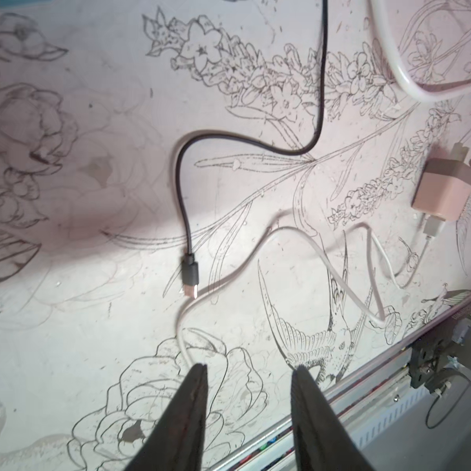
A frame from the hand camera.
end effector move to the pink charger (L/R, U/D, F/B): Right 0.163 m, up 0.017 m, forward 0.151 m.
